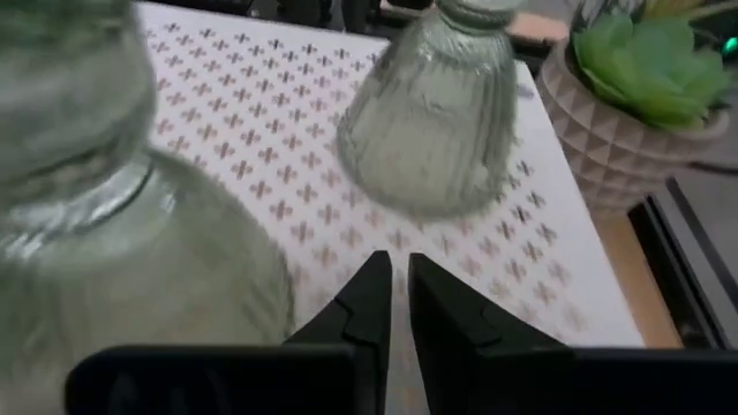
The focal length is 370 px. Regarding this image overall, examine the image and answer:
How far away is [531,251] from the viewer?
0.429 feet

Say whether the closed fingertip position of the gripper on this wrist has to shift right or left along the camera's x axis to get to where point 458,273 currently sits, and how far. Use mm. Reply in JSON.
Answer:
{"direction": "right", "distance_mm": 19}

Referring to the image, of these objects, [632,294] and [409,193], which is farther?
[632,294]

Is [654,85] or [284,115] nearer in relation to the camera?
[284,115]

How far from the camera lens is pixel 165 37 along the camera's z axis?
0.552ft

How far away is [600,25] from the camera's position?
0.841 feet

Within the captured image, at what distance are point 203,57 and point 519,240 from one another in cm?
15.3

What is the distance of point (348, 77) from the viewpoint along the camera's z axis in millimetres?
173

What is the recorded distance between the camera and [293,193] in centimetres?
13.0

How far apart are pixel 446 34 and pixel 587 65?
19.3 cm

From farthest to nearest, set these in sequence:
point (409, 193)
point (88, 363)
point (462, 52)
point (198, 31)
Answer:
1. point (198, 31)
2. point (409, 193)
3. point (462, 52)
4. point (88, 363)

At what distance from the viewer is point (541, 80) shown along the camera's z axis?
298 mm

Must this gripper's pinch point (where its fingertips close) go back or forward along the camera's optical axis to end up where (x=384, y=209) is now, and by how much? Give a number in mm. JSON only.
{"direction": "forward", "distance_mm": 23}

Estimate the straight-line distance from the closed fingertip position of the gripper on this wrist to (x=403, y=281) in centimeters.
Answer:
0.9

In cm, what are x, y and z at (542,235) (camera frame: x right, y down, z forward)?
(6.4, 1.1, 13.6)

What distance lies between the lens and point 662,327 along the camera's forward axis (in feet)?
0.99

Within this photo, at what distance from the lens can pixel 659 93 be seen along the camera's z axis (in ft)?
0.76

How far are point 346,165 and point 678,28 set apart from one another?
0.27m

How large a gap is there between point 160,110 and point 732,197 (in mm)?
2489

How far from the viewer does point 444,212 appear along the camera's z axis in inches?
5.25

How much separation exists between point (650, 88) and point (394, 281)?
8.94 inches

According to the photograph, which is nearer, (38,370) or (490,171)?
(38,370)

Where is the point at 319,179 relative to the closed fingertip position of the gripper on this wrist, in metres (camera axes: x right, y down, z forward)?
(-0.028, -0.029, 0.026)

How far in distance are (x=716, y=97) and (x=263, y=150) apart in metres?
0.29

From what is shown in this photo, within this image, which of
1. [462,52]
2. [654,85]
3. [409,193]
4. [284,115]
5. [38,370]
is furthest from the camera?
[654,85]

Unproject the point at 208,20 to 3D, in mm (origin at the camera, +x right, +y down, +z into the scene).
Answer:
(-77, -91, 181)

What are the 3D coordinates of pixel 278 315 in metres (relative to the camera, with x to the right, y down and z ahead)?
(-0.024, 0.029, 0.100)
